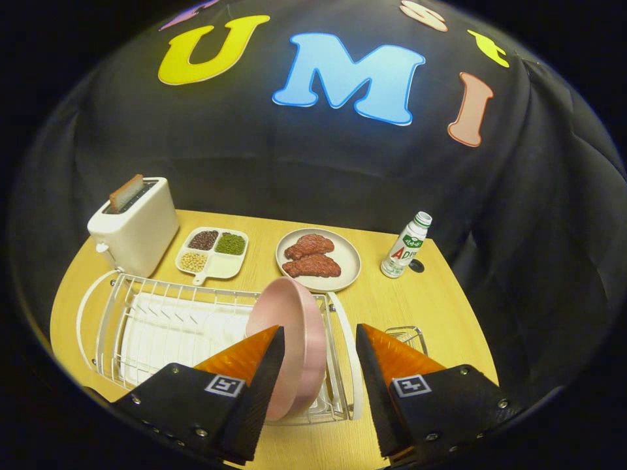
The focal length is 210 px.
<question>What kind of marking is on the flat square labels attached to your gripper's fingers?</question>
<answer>Black-and-white square marker patterns</answer>
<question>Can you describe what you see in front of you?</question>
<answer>My gripper is at a pink bowl standing on edge in a wire dish rack on a wooden table, with a toaster, a divided dish of small foods, a plate of meat and a bottle behind it, and colourful letters on a black backdrop.</answer>
<question>distance between the small bottle located at x=406, y=245 and the wooden table located at x=455, y=313, in cm? A rough figure will do.</question>
<answer>26 cm</answer>
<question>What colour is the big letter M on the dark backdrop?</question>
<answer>The letter M is light blue.</answer>
